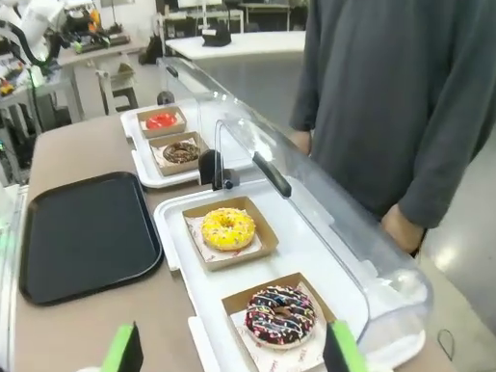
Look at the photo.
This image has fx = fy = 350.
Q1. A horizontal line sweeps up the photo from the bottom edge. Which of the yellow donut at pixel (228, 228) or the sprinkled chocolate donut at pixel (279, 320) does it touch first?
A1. The sprinkled chocolate donut

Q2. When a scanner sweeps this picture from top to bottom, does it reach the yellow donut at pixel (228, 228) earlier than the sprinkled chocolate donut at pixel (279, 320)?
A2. Yes

